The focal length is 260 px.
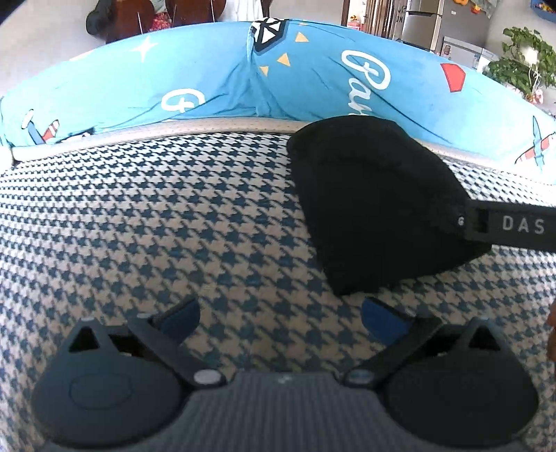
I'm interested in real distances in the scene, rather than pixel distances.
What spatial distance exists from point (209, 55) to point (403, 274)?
39.5 centimetres

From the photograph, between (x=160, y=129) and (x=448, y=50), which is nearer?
(x=160, y=129)

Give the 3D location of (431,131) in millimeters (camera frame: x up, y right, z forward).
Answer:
(190, 258, 372)

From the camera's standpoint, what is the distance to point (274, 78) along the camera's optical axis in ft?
1.099

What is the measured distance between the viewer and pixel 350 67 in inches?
12.70

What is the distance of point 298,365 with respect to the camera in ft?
0.542

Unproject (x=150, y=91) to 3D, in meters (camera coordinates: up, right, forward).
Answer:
(0.245, -0.221, 0.335)

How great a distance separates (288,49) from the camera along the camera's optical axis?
1.023ft

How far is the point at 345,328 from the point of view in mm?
186

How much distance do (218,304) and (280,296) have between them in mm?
50

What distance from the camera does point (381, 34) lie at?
289.4cm

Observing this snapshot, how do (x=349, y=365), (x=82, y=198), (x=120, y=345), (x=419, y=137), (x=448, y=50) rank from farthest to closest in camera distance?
(x=448, y=50), (x=419, y=137), (x=82, y=198), (x=349, y=365), (x=120, y=345)

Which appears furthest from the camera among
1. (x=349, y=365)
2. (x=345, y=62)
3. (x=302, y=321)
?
(x=345, y=62)

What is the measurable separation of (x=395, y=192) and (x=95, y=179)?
373 mm

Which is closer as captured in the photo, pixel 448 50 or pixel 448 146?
pixel 448 146

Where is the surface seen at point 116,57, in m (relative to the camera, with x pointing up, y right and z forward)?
(0.316, -0.291, 0.292)

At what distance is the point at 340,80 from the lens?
0.336 meters

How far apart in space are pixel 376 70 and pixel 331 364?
1.324 feet

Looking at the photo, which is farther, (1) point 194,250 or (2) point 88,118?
(2) point 88,118

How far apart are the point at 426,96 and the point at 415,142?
0.161m

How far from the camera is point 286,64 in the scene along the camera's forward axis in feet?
1.061

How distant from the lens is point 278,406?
48 millimetres

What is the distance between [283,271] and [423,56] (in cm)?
42.3
